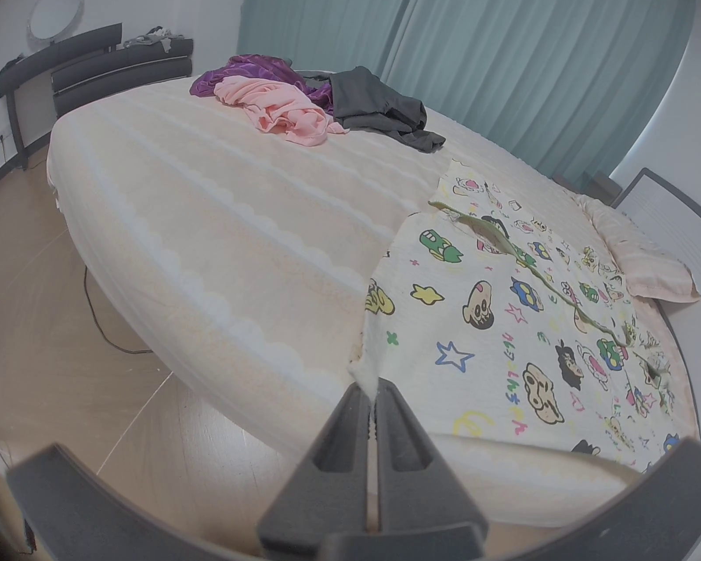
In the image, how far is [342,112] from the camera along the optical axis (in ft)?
1.24

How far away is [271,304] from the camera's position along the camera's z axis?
0.486ft

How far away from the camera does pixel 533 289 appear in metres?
0.20

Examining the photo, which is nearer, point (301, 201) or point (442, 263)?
point (442, 263)

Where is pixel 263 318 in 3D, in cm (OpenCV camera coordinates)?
(-5.6, 2.5, 14.2)

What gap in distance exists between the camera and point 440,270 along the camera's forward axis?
0.17 meters

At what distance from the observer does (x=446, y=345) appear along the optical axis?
5.26 inches

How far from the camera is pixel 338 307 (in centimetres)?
15.8

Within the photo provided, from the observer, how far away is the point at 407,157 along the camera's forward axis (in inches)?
14.78

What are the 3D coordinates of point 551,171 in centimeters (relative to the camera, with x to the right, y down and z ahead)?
(142.3, -76.3, 114.0)

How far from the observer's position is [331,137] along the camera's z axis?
1.156ft

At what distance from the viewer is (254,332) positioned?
137mm

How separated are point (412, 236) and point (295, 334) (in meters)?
0.13

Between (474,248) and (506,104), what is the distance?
1578mm

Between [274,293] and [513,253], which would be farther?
[513,253]

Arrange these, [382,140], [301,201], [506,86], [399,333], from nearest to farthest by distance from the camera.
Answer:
[399,333], [301,201], [382,140], [506,86]

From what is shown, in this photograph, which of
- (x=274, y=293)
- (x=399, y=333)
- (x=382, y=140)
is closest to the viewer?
(x=399, y=333)

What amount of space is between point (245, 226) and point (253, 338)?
0.10m

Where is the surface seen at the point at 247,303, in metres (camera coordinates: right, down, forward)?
(-0.068, 0.016, 0.145)

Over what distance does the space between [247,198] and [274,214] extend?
37mm

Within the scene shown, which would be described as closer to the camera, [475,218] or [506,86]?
[475,218]

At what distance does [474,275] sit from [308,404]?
0.534 feet

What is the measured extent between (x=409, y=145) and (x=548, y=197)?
590 mm
